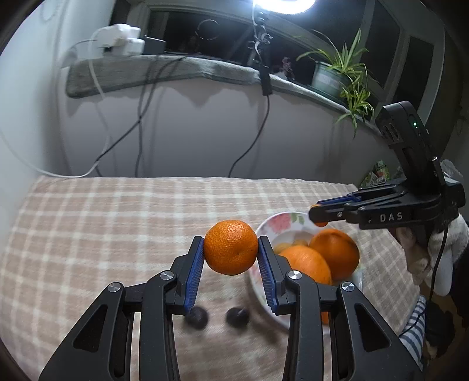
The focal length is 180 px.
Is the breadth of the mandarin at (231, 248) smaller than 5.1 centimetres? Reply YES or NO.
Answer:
YES
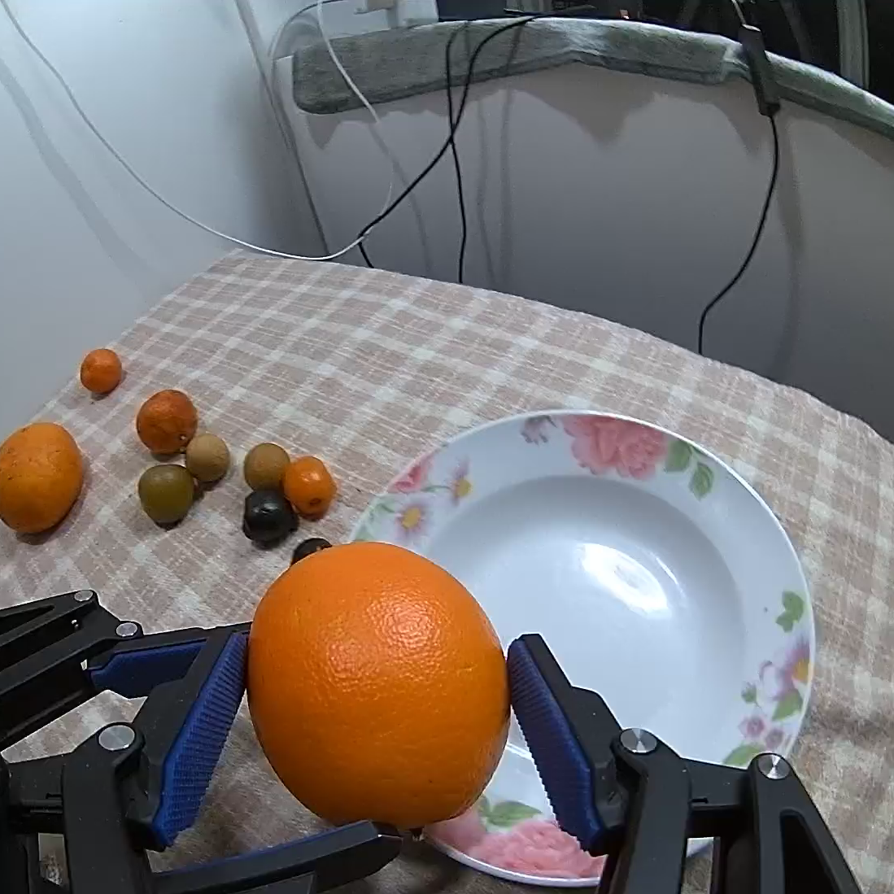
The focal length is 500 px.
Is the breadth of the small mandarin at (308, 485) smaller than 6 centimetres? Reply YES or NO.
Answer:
YES
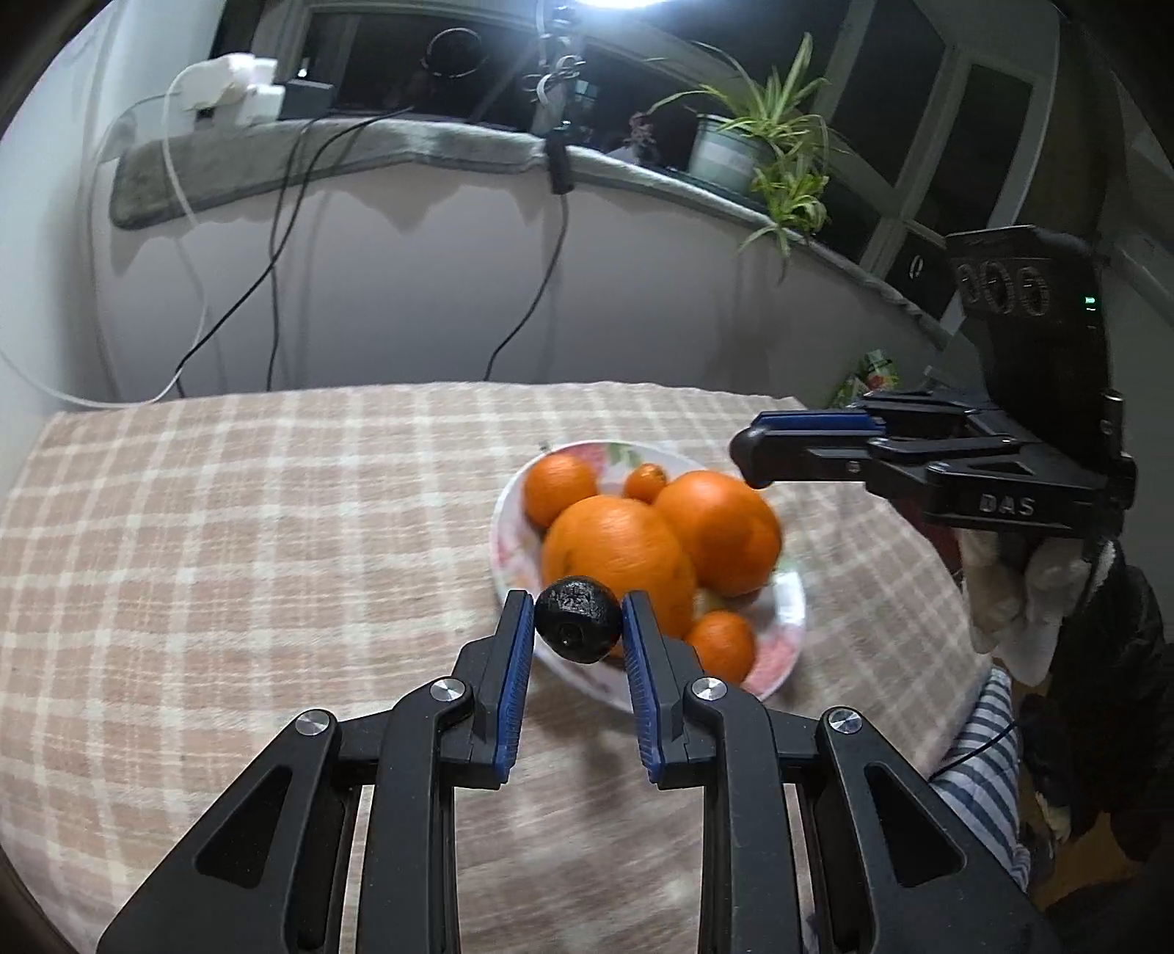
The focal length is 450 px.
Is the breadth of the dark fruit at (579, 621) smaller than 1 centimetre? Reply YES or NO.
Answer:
NO
